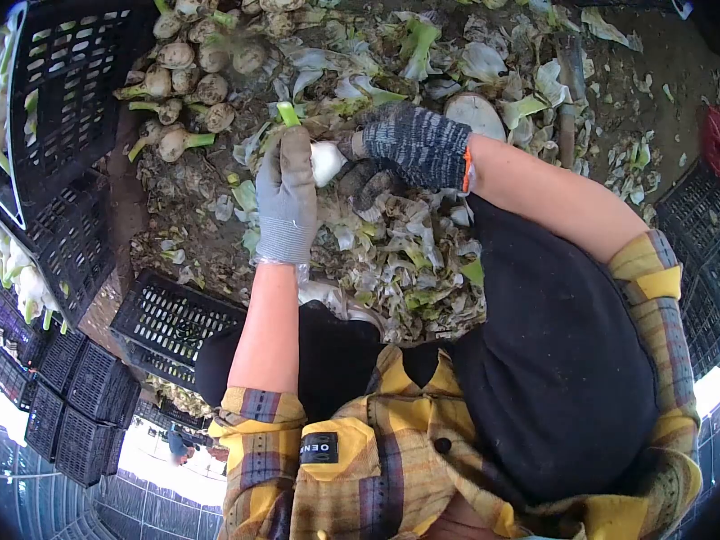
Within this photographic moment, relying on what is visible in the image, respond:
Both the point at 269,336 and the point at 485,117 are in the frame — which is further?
the point at 485,117

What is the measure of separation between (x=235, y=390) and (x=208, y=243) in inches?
18.07

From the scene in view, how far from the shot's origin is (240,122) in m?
0.387

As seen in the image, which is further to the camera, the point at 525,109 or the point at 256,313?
the point at 525,109

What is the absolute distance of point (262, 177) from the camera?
0.746ft

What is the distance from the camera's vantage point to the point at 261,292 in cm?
24.6

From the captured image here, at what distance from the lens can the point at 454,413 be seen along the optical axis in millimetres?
208

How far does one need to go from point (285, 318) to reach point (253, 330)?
34 mm

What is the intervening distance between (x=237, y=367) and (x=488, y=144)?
12.19 inches

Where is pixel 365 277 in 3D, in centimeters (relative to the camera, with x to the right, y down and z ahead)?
(1.0, 1.5, 53.7)

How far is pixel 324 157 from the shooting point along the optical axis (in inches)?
9.08

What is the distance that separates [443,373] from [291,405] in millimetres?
181

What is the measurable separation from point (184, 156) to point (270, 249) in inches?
15.38

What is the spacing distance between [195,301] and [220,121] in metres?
0.535

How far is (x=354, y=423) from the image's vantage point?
0.203 meters

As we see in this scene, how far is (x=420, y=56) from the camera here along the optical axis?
281 millimetres

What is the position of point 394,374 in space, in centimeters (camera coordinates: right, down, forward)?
(4.9, 14.5, 36.3)

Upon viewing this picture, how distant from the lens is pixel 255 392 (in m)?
0.239

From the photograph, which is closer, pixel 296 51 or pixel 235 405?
pixel 235 405

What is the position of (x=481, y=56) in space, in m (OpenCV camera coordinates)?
(0.173, -0.297, 0.273)

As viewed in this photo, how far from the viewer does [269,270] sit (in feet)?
0.795
